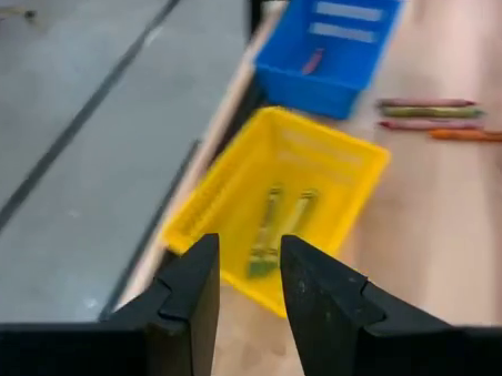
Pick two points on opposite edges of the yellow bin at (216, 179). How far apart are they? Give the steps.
Actual size ≈ 11.5 cm
Opposite edges: (215, 162), (344, 240)
Size in pixels = √((344 − 215)² + (240 − 162)²) = 151 px
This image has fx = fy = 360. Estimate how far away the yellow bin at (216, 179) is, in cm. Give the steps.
Depth = focal length × actual size ÷ size in pixels = 360 × 11.5 ÷ 151 = 27.4 cm
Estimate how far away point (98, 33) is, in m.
2.062
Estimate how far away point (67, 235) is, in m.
1.319
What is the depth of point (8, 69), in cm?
199.4
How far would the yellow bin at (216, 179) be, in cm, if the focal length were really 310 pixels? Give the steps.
Depth = focal length × actual size ÷ size in pixels = 310 × 11.5 ÷ 151 = 23.6 cm
